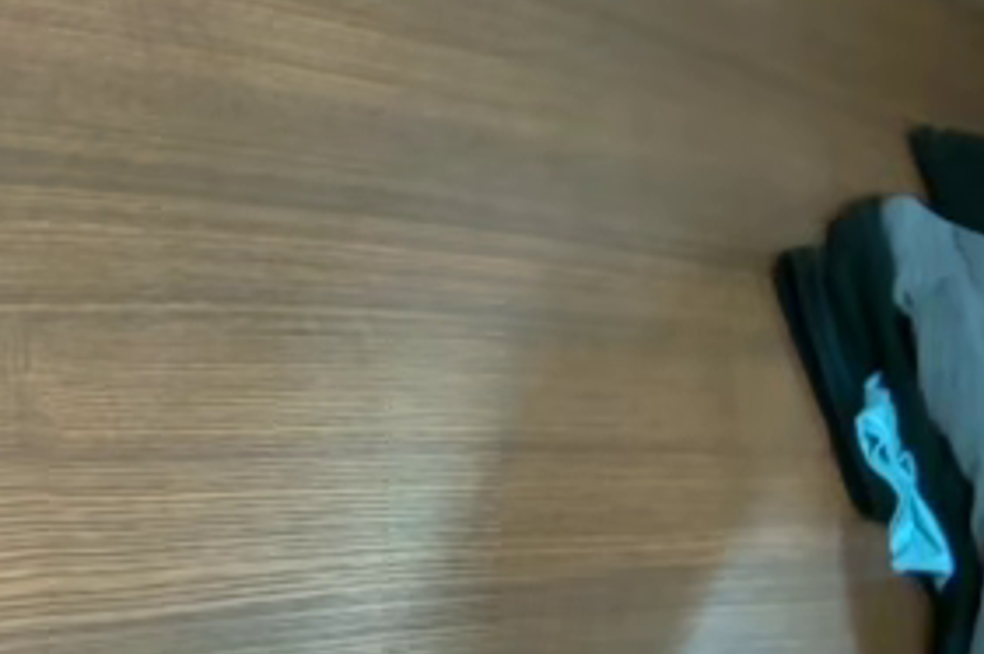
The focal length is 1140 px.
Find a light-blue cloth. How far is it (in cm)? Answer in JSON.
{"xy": [922, 557], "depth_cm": 57.8}
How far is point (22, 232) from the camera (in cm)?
38.6
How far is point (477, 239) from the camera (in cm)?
49.7
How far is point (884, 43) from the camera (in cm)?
73.5
